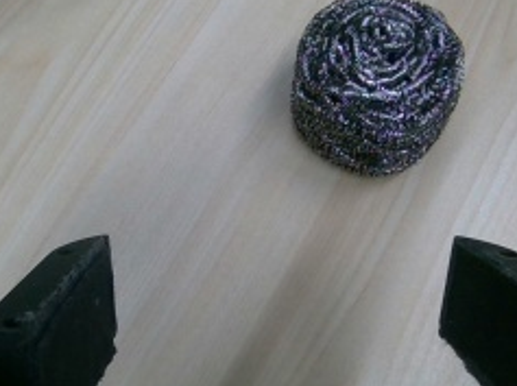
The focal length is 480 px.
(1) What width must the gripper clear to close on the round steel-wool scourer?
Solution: ~5.4cm.
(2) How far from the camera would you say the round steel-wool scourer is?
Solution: ~14.9cm.
